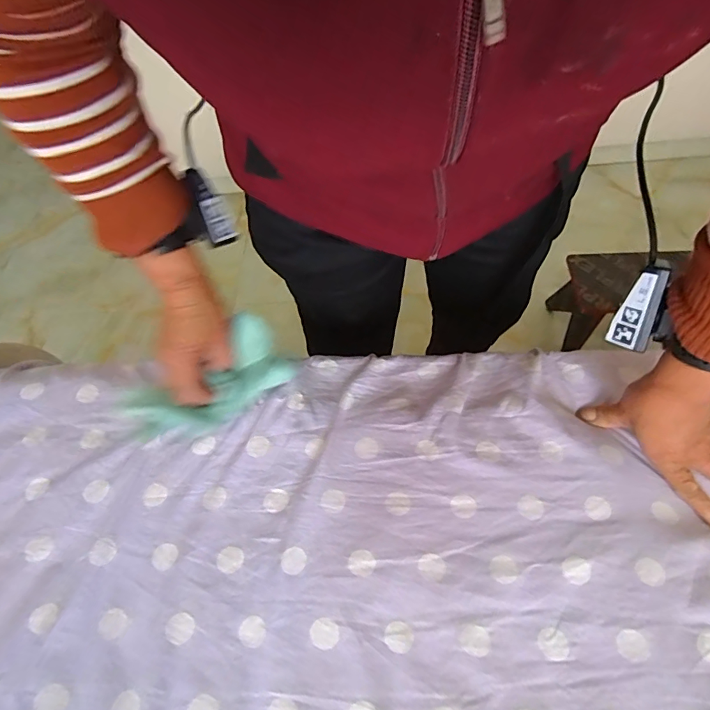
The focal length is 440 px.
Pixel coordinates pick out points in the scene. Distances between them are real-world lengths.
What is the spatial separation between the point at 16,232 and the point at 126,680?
1.636m

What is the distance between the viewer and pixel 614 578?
0.350 m

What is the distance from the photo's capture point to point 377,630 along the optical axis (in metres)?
0.343

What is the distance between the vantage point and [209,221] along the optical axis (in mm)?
389

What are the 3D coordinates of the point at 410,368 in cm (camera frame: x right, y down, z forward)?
(6.0, 1.4, 47.2)

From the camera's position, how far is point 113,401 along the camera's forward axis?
0.448 metres

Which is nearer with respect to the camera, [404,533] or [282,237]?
[404,533]

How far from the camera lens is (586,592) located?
0.346 metres

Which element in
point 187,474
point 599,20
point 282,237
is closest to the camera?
point 599,20

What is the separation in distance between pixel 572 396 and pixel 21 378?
0.579 m

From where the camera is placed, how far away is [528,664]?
327 mm

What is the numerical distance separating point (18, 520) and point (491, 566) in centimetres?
41.1

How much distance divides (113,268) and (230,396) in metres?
1.103

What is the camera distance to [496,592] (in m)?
0.350

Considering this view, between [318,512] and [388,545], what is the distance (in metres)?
0.066

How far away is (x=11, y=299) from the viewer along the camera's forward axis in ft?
4.223

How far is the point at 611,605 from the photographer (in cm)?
34.0

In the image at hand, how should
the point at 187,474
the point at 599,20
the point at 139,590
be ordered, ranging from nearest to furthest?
the point at 599,20
the point at 139,590
the point at 187,474

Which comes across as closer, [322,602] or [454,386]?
[322,602]

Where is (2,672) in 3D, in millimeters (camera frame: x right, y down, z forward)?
(-260, 233, 328)

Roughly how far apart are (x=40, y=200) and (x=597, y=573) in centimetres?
195.5

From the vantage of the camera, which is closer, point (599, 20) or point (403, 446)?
point (599, 20)

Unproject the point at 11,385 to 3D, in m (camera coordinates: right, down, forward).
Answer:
(-0.361, 0.032, 0.461)
